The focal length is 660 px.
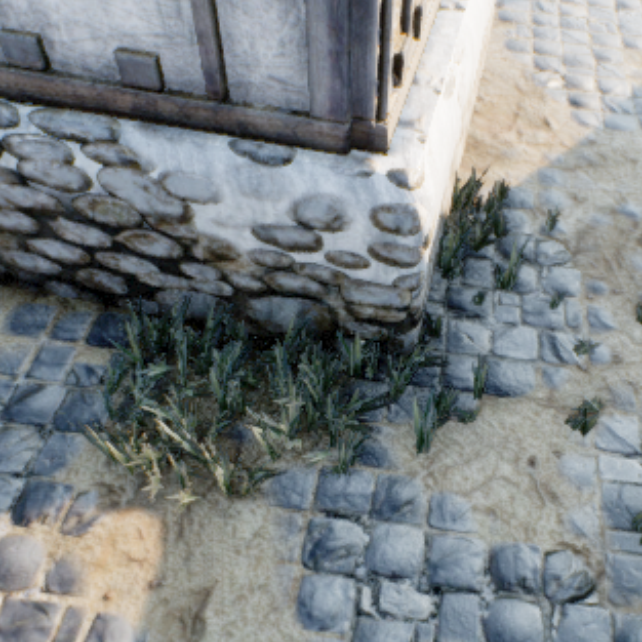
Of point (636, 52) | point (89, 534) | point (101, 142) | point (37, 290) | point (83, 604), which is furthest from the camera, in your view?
point (636, 52)

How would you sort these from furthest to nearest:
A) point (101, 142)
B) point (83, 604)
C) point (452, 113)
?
point (452, 113) → point (101, 142) → point (83, 604)

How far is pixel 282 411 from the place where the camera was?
2914 mm

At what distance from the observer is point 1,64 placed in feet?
9.75

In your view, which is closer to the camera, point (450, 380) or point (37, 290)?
point (450, 380)

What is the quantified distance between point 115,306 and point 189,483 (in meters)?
1.23

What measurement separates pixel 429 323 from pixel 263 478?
3.84 feet

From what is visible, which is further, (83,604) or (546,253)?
(546,253)

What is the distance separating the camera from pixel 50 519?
2.77 metres

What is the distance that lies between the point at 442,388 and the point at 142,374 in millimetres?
1462

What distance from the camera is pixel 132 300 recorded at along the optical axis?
139 inches

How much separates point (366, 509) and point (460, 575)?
1.59ft

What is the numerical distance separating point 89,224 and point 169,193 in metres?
0.51

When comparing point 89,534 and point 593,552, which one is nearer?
point 593,552

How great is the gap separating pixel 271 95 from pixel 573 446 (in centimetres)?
199

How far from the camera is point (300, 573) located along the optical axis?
256cm

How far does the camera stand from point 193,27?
2.63m

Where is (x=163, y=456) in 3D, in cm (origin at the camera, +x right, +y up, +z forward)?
(-65, -58, 276)

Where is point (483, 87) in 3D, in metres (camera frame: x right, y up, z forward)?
(1.25, 1.72, 5.12)

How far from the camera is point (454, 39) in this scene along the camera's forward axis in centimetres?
342

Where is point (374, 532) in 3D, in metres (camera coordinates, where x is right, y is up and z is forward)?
(0.23, -0.90, 2.67)

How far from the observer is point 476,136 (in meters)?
4.68

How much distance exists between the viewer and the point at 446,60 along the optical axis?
129 inches
